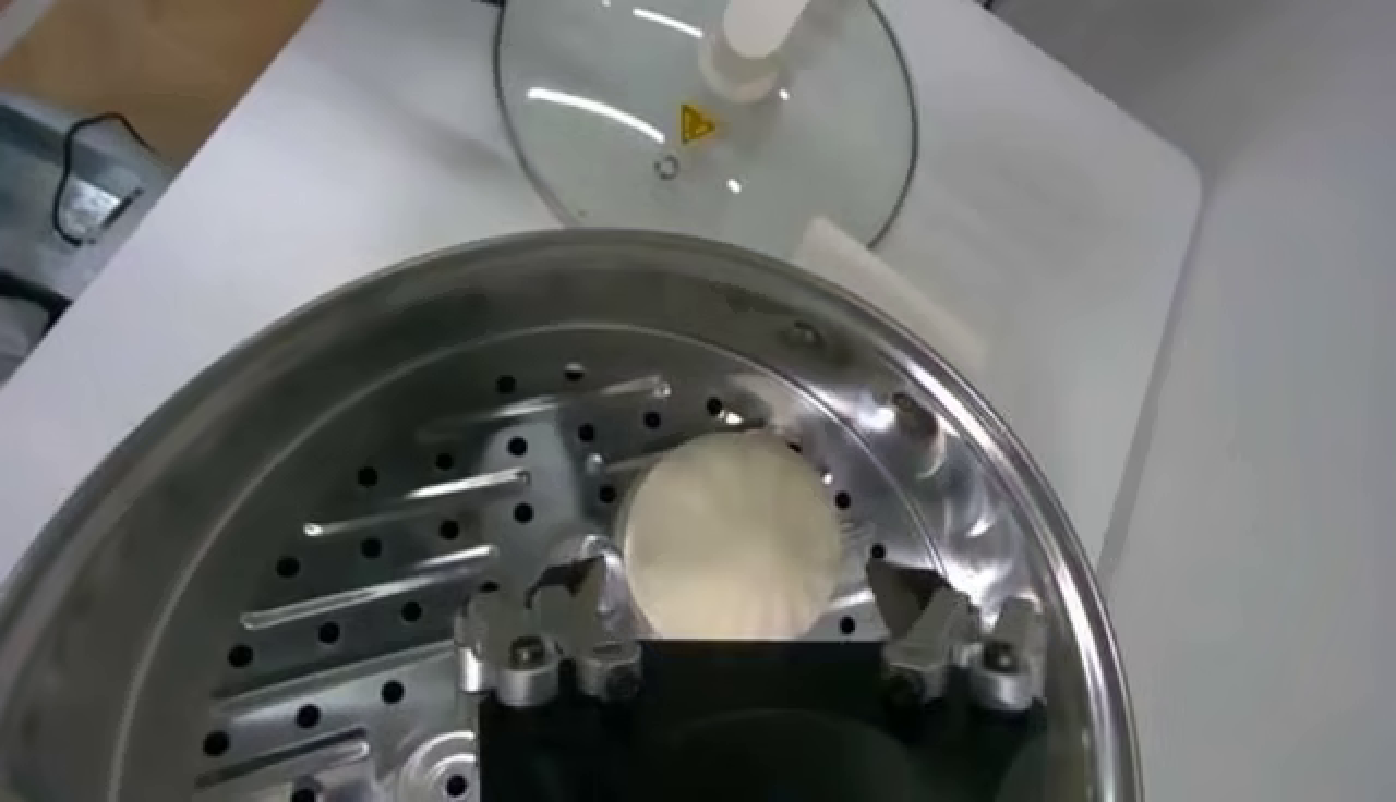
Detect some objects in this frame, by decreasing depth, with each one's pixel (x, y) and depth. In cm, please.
glass pot lid: [609, 110], 45.5 cm
white round bun: [727, 535], 23.0 cm
metal steamer pot: [256, 593], 21.9 cm

